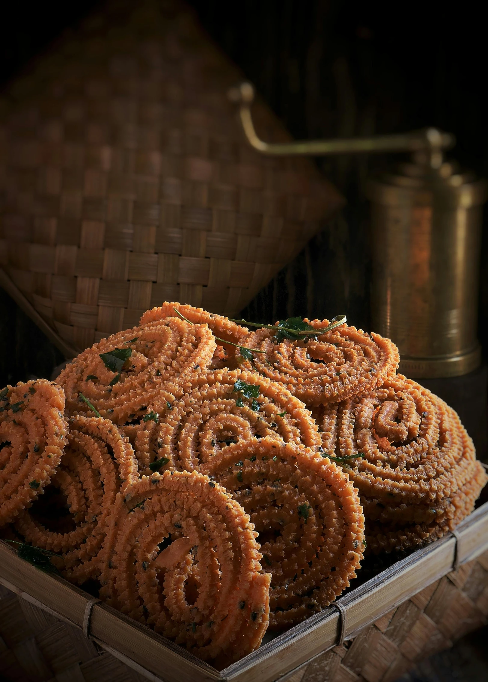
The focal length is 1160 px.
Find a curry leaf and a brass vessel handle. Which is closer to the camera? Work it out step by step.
Curry leaf: at (36, 556), depth ≈ 50.9 cm
Brass vessel handle: at (346, 144), depth ≈ 70.6 cm
Depths: 50.9 < 70.6
Closer to the camera: curry leaf
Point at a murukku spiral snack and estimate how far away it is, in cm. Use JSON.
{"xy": [187, 565], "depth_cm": 47.5}
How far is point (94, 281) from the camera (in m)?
0.779
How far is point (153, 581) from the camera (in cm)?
48.1
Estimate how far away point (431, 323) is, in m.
0.731
